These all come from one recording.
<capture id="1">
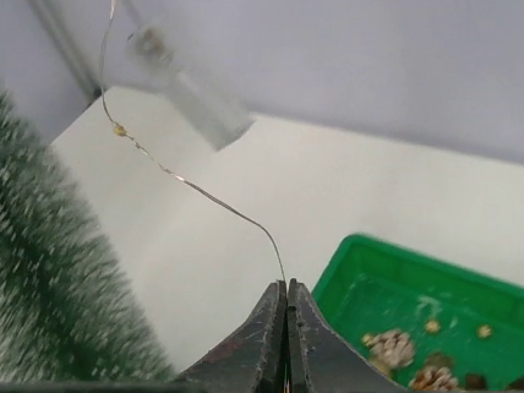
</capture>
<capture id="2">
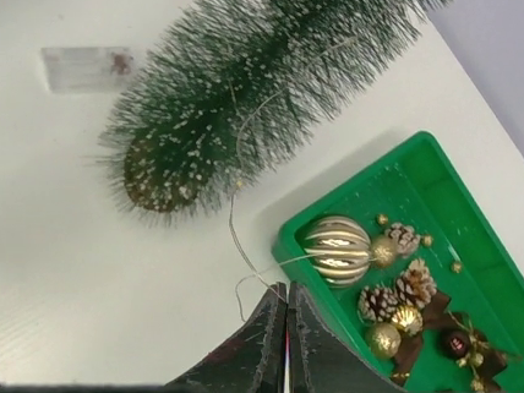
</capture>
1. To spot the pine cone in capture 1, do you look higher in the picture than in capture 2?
No.
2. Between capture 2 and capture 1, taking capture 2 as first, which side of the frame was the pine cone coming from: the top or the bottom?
The top.
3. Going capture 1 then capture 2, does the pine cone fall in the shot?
No.
